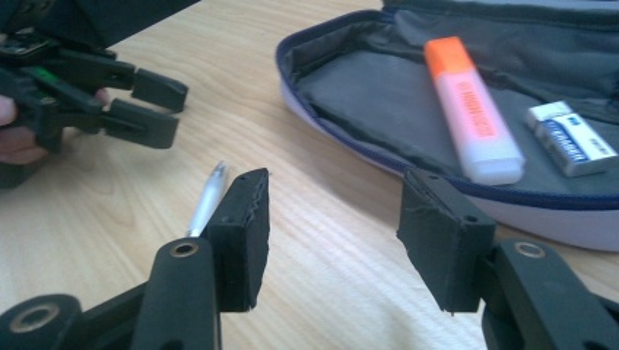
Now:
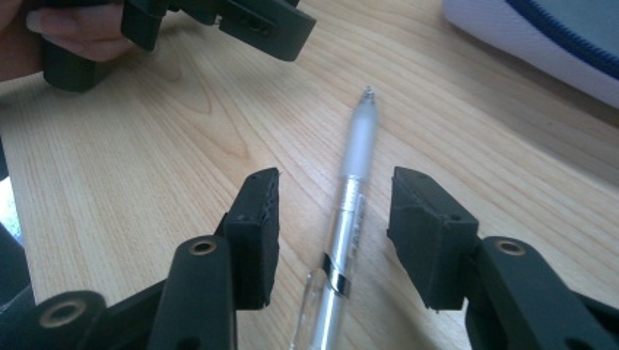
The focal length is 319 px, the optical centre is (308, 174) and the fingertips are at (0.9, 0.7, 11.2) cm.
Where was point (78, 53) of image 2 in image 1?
[4, 160]
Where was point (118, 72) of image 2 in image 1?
[46, 168]
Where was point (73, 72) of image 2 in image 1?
[3, 174]
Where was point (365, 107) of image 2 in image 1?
[214, 178]
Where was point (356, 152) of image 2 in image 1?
[201, 213]
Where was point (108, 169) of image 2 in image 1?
[26, 248]
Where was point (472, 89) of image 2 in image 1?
[296, 154]
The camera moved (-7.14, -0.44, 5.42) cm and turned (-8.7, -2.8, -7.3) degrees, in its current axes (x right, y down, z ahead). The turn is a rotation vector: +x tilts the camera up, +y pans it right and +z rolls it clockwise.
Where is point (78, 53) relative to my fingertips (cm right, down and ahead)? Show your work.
Same point in image 1: (4, 160)
Lens distortion: small
Corrected for the turn = (4, 160) rotated by (8.7, 2.8, 7.3) degrees = (32, 75)
Disparity in x = 32 - 78 = -46 px
Pixels from centre = 32 - 308 = -276 px
Depth = (focal length * move right - pixels from centre * move ahead) / disparity = (319 * (-7.14) - (-276) * 5.42) / (-46) = (-2277.66 - (-1495.92)) / (-46) = -781.74 / (-46) = 17.0 cm
Right of the camera ~ -12.5 cm
Down from the camera ~ -6.6 cm
Offset = (right, down, depth) - fingertips = (-12.5, -6.6, 17.0) - (0.9, 0.7, 11.2) = (-13.4, -7.3, 5.8) cm
Between the fingers? no
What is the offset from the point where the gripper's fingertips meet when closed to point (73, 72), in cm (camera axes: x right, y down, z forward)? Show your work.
Same point in image 1: (3, 174)
Lens distortion: small
Corrected for the turn = (3, 174) rotated by (8.7, 2.8, 7.3) degrees = (31, 89)
Disparity in x = 31 - 73 = -42 px
Pixels from centre = 31 - 308 = -277 px
Depth = (focal length * move right - pixels from centre * move ahead) / disparity = (319 * (-7.14) - (-277) * 5.42) / (-42) = (-2277.66 - (-1501.34)) / (-42) = -776.32 / (-42) = 18.5 cm
Right of the camera ~ -13.8 cm
Down from the camera ~ -6.1 cm
Offset = (right, down, depth) - fingertips = (-13.8, -6.1, 18.5) - (0.9, 0.7, 11.2) = (-14.7, -6.8, 7.3) cm
Between the fingers? no
